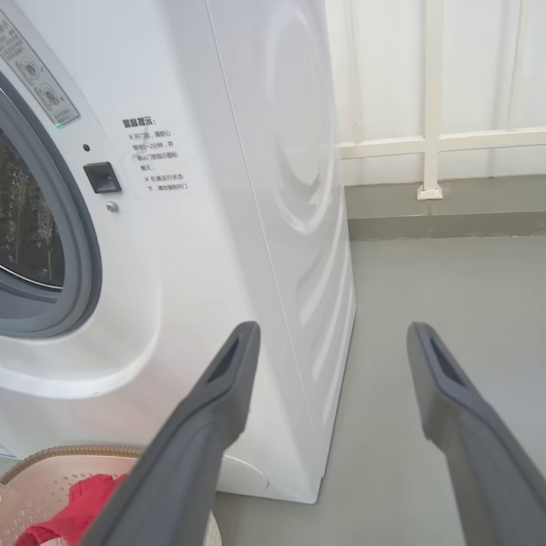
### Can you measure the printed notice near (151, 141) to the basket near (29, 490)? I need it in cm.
48.6 centimetres.

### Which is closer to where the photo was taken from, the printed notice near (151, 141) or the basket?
The printed notice.

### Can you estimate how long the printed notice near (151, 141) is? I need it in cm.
4.6 centimetres.

